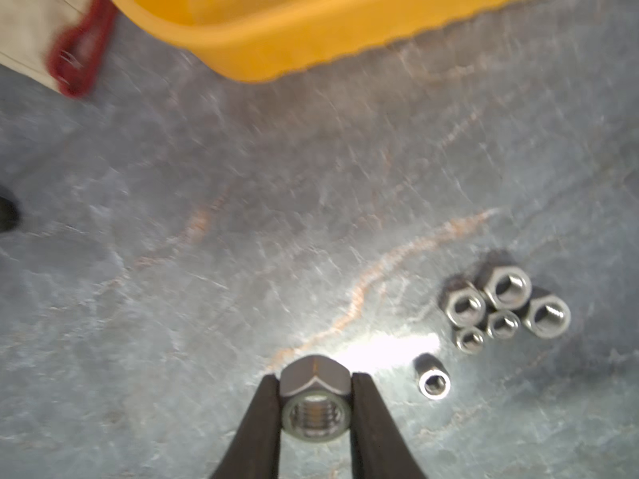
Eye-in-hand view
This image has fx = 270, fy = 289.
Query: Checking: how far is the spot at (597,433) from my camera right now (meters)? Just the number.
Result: 0.182
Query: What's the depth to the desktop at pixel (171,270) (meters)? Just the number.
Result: 0.178
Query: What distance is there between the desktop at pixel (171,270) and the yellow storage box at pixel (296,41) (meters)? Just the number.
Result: 0.148
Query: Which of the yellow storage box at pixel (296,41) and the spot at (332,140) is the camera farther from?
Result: spot at (332,140)
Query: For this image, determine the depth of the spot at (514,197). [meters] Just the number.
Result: 0.166
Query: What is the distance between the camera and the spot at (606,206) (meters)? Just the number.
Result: 0.165
